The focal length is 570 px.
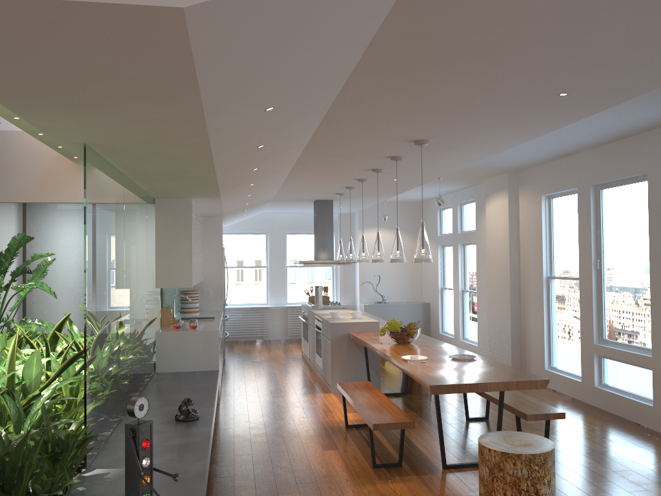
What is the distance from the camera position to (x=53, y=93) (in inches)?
93.5

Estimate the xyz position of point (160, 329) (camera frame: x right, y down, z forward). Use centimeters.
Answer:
(-191, 92, 643)

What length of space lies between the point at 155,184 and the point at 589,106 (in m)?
3.58

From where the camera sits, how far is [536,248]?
23.5 ft

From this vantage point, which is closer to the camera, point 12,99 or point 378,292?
point 12,99

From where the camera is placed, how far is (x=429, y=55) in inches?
107

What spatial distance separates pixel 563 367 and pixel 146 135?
18.2 feet

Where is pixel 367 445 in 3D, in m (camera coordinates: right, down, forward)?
(0.31, 1.66, 4.83)

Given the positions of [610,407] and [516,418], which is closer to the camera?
[516,418]

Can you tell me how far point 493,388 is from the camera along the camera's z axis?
397cm

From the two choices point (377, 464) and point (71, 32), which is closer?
point (71, 32)

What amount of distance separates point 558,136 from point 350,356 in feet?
10.9

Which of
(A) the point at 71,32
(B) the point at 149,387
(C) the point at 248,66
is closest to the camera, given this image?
(A) the point at 71,32

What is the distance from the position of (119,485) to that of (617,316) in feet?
16.0

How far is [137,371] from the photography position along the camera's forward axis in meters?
5.07

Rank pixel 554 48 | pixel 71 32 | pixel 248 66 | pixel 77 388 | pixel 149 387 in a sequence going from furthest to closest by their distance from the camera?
1. pixel 149 387
2. pixel 77 388
3. pixel 554 48
4. pixel 248 66
5. pixel 71 32

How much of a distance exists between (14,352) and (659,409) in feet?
17.1

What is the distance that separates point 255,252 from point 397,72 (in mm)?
8915

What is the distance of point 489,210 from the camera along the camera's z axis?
818 centimetres

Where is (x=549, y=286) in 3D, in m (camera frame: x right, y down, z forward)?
(2.67, 0.47, 6.99)

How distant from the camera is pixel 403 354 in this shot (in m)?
5.21

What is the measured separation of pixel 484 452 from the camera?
11.7ft

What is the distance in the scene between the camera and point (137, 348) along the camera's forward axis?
5075mm
